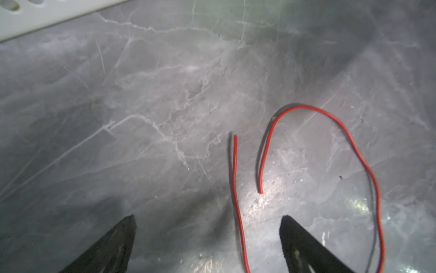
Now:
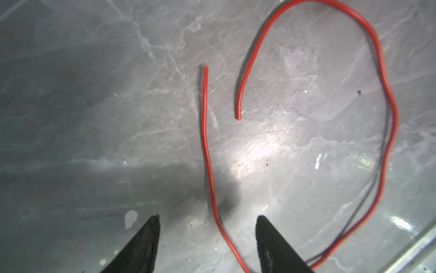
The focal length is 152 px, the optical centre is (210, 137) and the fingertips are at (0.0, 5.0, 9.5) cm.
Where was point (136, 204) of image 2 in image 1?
out of view
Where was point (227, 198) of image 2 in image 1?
out of view
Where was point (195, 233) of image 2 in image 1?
out of view
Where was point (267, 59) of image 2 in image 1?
[269, 159]
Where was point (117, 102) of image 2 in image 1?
[157, 203]
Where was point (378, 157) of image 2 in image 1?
[371, 229]
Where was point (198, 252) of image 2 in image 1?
out of view
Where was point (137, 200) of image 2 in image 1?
out of view
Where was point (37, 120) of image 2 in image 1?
[86, 226]
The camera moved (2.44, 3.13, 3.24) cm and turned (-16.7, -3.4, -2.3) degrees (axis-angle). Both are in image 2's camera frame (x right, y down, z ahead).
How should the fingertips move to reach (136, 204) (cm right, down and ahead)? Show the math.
Match in image 1: out of view, so can't triangulate
Estimated depth ≈ 10.6 cm
Right of the camera ≈ -5.2 cm
Down from the camera ≈ 4.4 cm
Offset = (right, down, depth) − fingertips = (-5.2, 4.4, 10.6) − (0.0, 5.0, 9.5) = (-5.2, -0.6, 1.1) cm
Between the fingers? no
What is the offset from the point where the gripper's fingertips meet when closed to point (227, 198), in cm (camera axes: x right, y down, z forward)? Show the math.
Match in image 1: out of view, so can't triangulate
Estimated depth ≈ 11.4 cm
Right of the camera ≈ 1.2 cm
Down from the camera ≈ 4.3 cm
Offset = (right, down, depth) − fingertips = (1.2, 4.3, 11.4) − (0.0, 5.0, 9.5) = (1.2, -0.7, 1.9) cm
Between the fingers? no
